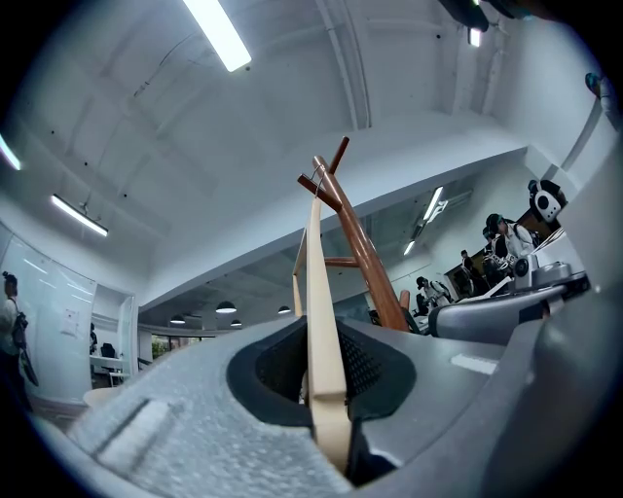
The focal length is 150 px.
The brown coat rack at (360, 254) is less than 0.38 feet from camera, true?
[A] No
[B] Yes
[A] No

Quick sanity check: the surface at (421, 225) more than 6.5 feet out from the camera?
[A] No
[B] Yes
[B] Yes

I'd like the distance from the camera to the surface at (372, 330).
0.3 feet

Which of the surface at (234, 266) and the surface at (443, 276) is at the front, depth-wise?
[A] the surface at (443, 276)
[B] the surface at (234, 266)
[B] the surface at (234, 266)

How much distance separates the camera from the surface at (339, 274)?
[A] 17.5 feet
[B] 10.0 feet
[A] 17.5 feet

Give me the direct distance from the surface at (421, 225) to the brown coat rack at (360, 254).
[A] 25.7 feet
[B] 14.2 feet
[C] 4.3 feet
[D] 7.8 feet
[B] 14.2 feet

Give the depth of the surface at (352, 310) relative to the camera.
[A] 1.9 feet
[B] 17.8 feet
[C] 8.5 feet
[D] 4.1 feet
[B] 17.8 feet

How far into the scene is the surface at (322, 115), counting from the camera?
[A] 24.2 feet
[B] 2.4 feet
[C] 5.2 feet
[D] 11.2 feet
[C] 5.2 feet

